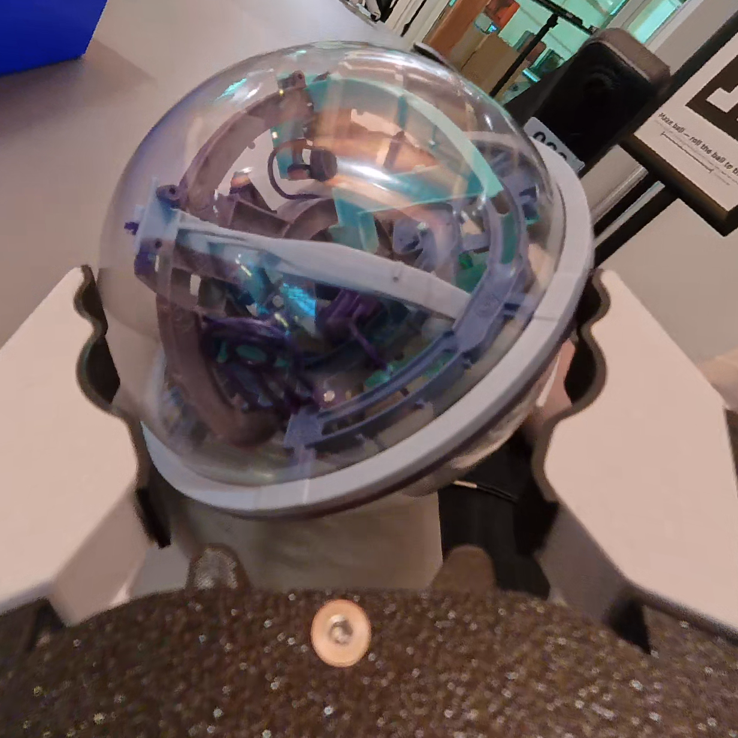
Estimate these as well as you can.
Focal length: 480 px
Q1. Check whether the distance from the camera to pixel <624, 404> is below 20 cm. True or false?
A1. True.

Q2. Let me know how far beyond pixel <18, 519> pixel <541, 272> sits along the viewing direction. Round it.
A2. Approximately 5 cm.

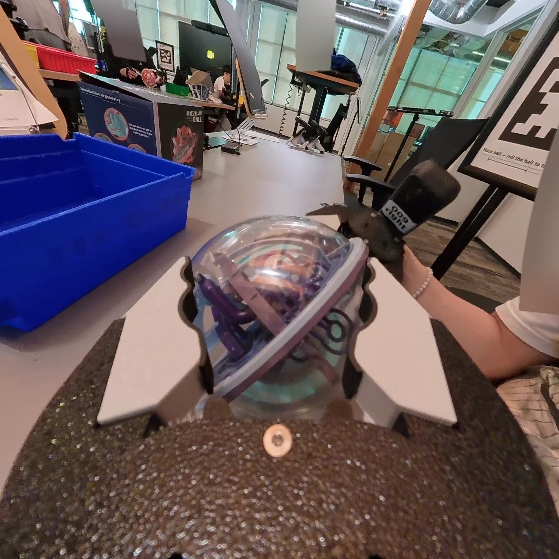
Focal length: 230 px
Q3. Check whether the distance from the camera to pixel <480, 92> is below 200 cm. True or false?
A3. False.

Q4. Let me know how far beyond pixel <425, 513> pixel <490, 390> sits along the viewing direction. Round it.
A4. Approximately 2 cm.

